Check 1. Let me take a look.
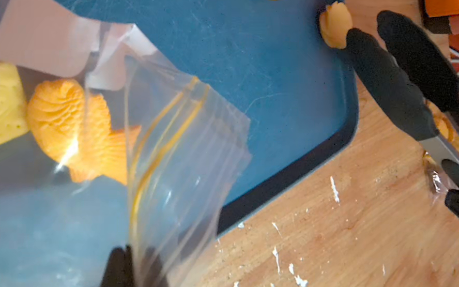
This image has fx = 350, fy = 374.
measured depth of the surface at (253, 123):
29.2 cm
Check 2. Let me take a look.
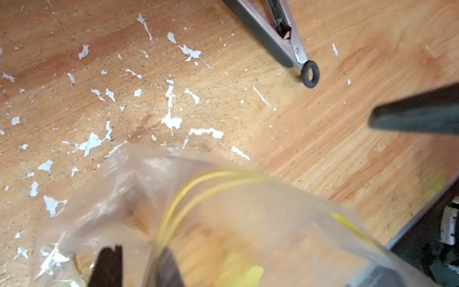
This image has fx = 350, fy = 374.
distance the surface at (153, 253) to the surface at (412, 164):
30.1 cm
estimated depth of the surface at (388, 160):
41.3 cm
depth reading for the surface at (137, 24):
24.9 cm
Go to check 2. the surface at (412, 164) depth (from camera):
43.5 cm
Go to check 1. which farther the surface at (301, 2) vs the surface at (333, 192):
The surface at (333, 192)
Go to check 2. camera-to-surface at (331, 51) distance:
36.9 cm
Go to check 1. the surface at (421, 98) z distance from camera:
31.0 cm
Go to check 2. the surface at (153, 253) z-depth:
25.8 cm
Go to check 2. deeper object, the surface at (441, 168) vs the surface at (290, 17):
The surface at (441, 168)
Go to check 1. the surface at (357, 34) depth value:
33.8 cm
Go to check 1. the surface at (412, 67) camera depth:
33.9 cm
